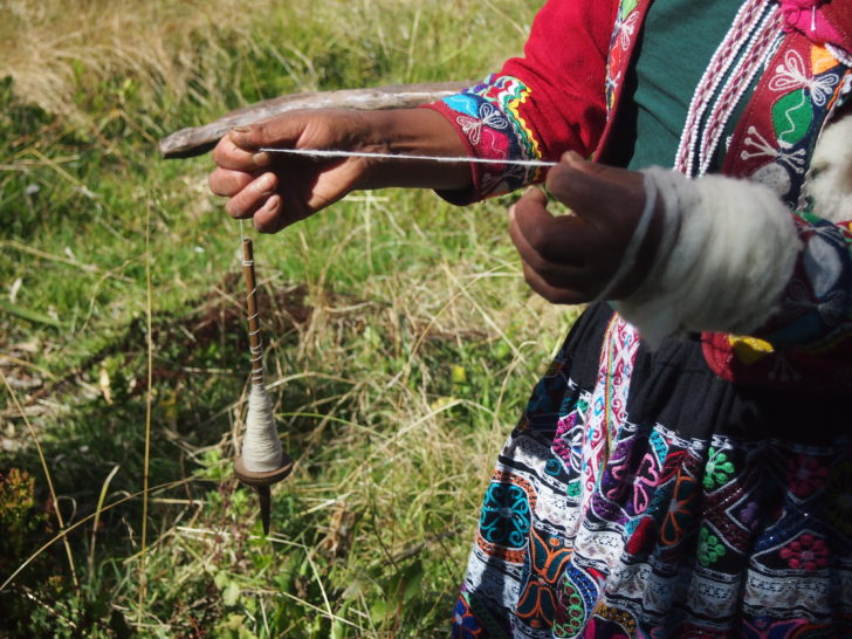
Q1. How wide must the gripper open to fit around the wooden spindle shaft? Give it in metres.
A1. 0.010 m

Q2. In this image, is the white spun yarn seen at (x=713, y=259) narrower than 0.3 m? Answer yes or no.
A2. yes

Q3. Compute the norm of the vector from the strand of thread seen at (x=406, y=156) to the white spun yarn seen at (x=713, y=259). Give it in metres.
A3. 0.363 m

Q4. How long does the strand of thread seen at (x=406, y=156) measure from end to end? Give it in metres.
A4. 0.266 m

